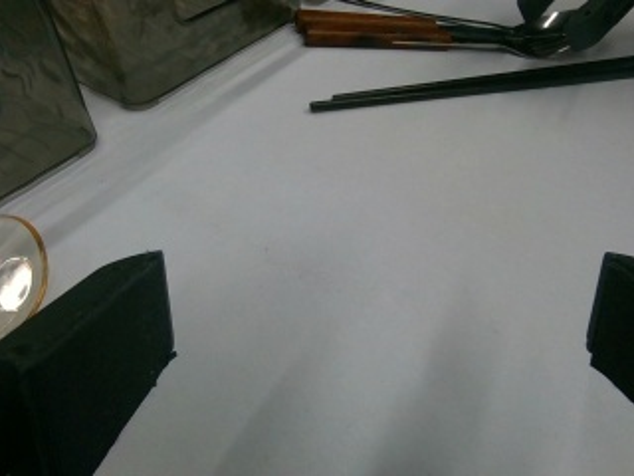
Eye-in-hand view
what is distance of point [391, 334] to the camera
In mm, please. 149 mm.
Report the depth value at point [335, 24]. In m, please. 0.278 m.
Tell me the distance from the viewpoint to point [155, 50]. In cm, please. 20.8 cm.
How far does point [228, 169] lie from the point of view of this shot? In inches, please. 7.8 in.
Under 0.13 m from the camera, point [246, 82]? No.
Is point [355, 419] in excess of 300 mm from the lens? No.
